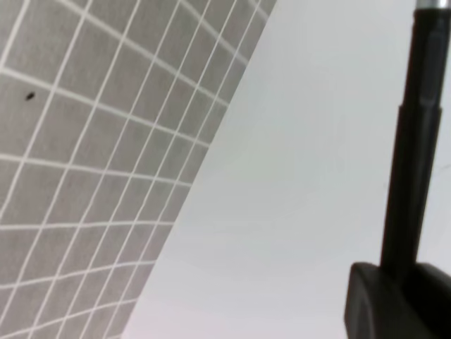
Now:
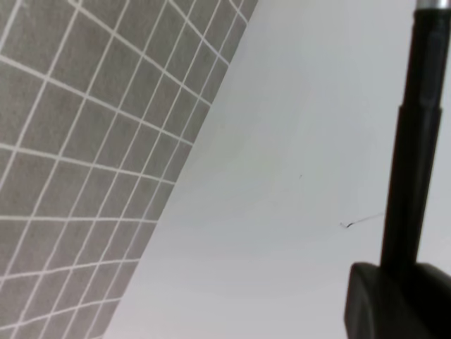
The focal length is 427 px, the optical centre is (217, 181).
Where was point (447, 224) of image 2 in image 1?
out of view
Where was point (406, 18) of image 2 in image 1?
out of view
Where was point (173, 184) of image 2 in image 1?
[190, 186]
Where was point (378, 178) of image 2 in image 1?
hidden
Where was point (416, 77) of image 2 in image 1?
on the gripper
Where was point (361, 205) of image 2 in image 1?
hidden
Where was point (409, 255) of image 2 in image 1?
on the gripper
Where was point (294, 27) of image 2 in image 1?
out of view
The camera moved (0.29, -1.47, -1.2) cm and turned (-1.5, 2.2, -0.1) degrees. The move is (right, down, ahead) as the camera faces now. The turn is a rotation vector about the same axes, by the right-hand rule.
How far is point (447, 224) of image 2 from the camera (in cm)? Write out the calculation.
Same point in image 1: out of view, so can't triangulate
Depth ~ 37.9 cm
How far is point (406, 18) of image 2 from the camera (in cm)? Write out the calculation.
Same point in image 1: out of view, so can't triangulate
Depth ~ 40.1 cm
